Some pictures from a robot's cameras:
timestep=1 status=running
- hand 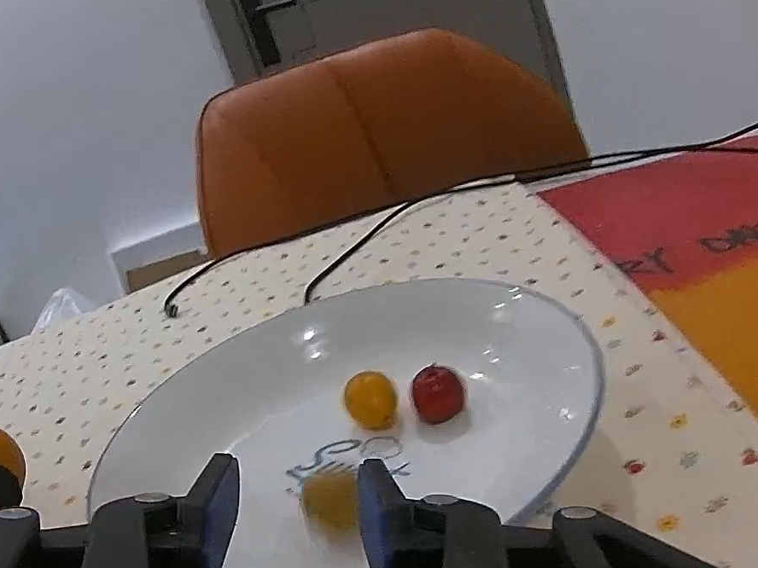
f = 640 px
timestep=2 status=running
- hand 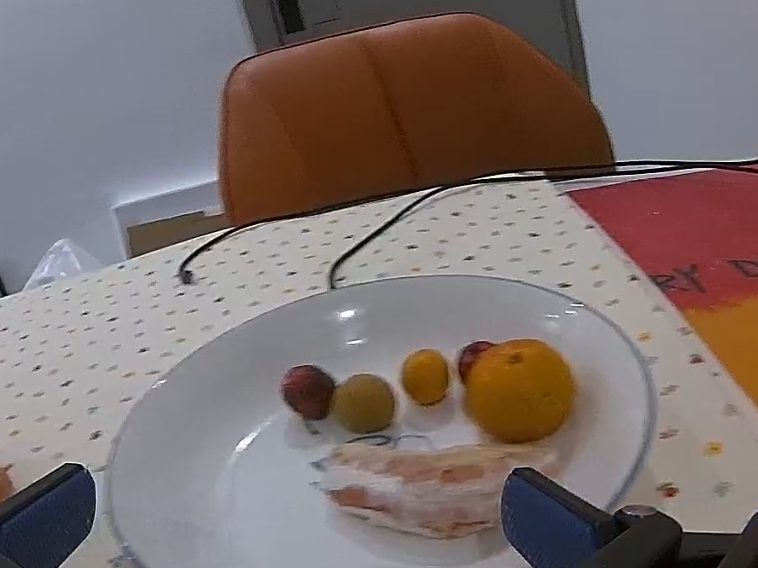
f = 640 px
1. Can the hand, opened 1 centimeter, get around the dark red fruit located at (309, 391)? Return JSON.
{"value": false}
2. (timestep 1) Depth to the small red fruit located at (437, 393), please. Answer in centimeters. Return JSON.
{"value_cm": 26.3}
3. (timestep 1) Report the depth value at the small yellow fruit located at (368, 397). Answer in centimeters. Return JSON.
{"value_cm": 27.5}
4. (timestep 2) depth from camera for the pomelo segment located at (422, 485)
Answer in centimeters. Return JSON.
{"value_cm": 20.7}
